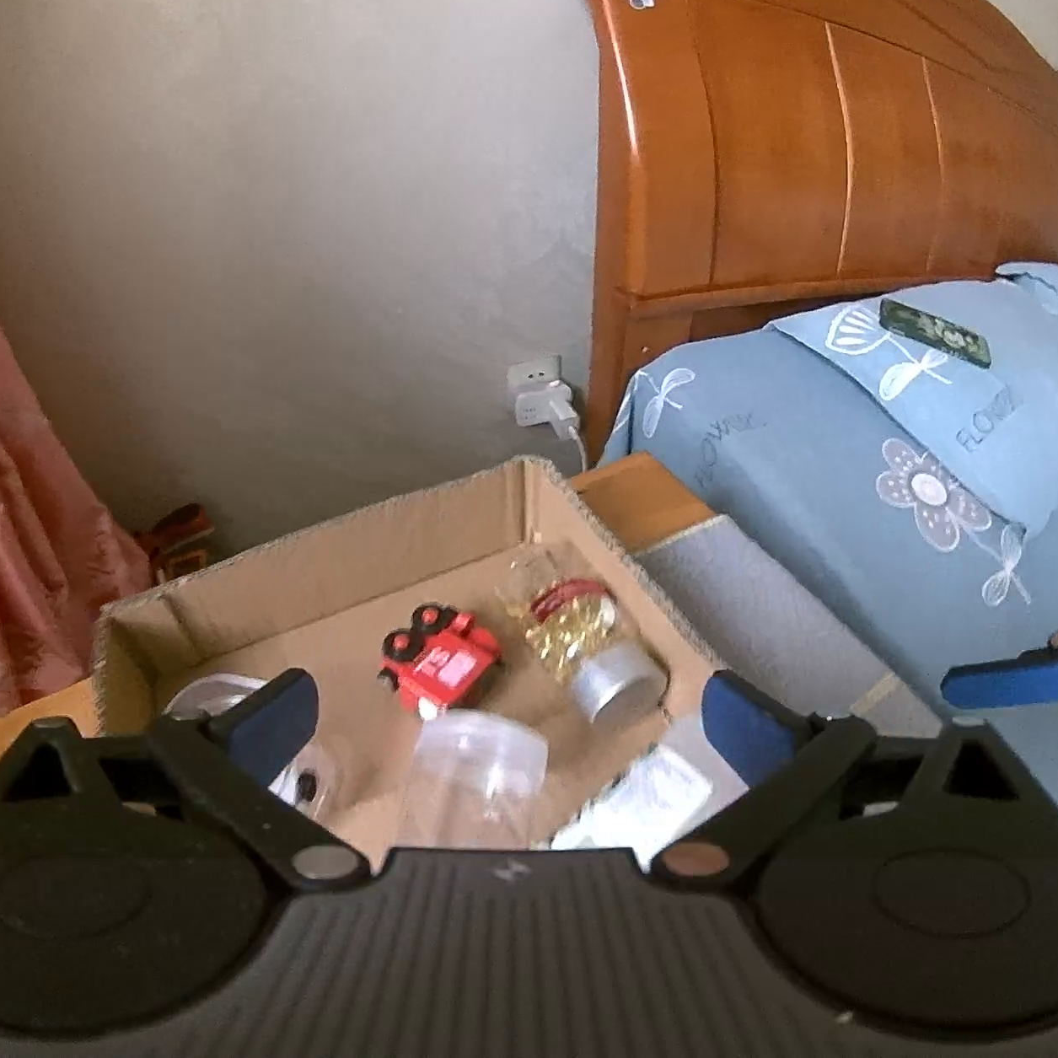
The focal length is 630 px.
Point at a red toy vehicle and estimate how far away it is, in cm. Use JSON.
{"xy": [438, 663], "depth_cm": 28.1}
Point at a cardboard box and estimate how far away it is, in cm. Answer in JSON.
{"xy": [316, 536], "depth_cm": 30.3}
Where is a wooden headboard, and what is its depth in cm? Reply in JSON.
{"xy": [856, 131], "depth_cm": 65.1}
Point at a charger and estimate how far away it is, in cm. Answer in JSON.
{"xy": [544, 393], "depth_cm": 94.3}
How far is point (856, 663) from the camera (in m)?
0.315
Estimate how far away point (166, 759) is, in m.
0.079
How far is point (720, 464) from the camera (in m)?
0.631
